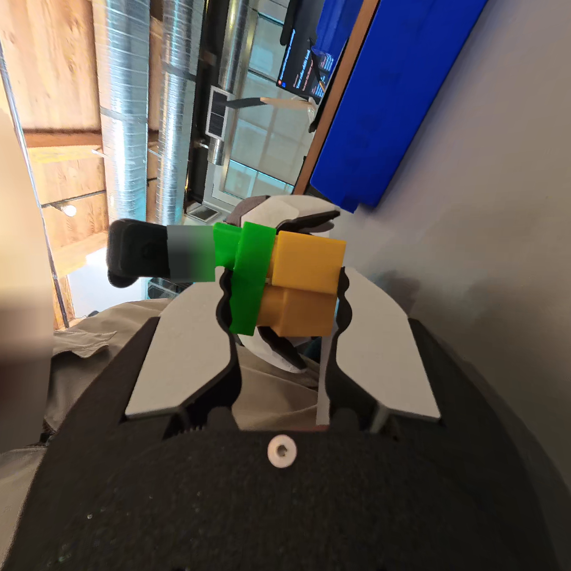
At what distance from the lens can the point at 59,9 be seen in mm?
2100

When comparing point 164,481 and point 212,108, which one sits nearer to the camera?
point 164,481

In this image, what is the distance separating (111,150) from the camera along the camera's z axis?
255.3 cm

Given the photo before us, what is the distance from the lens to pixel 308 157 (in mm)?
718

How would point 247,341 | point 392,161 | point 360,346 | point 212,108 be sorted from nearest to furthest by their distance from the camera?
point 360,346 < point 247,341 < point 392,161 < point 212,108

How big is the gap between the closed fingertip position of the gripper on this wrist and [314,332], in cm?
4.3

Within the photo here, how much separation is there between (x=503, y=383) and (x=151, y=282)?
451.7 centimetres

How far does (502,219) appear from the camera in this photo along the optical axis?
0.391 feet

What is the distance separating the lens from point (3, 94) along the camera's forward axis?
1.98 meters

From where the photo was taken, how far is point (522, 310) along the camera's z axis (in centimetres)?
9.2

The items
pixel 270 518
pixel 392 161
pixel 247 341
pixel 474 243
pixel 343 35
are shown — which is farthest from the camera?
pixel 343 35

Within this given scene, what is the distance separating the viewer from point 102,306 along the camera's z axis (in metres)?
3.40

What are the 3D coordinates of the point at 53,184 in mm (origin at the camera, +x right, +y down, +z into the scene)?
(-2545, -1104, 2627)

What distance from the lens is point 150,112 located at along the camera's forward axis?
336.1 centimetres

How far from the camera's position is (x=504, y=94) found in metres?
0.16

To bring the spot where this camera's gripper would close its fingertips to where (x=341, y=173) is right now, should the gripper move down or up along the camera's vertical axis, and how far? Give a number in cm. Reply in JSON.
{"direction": "up", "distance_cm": 14.2}

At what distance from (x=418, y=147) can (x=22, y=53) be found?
11.187 feet

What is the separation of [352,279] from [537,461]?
8.1 cm

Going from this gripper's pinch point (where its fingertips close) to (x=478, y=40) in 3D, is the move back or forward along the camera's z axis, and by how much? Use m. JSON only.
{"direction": "forward", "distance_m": 0.090}

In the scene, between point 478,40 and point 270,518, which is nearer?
point 270,518

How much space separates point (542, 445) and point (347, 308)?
0.07 meters

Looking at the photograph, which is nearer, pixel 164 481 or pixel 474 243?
pixel 164 481

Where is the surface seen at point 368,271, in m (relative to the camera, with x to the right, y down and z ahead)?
(0.095, -0.016, 0.273)

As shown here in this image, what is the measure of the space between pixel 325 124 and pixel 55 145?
296.1cm

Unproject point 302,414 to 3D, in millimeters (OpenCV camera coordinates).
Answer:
(20, 158, 294)

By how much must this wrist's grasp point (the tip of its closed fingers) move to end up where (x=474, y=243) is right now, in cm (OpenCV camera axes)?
(10.3, -1.3, -1.3)

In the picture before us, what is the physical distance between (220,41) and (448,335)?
5408 millimetres
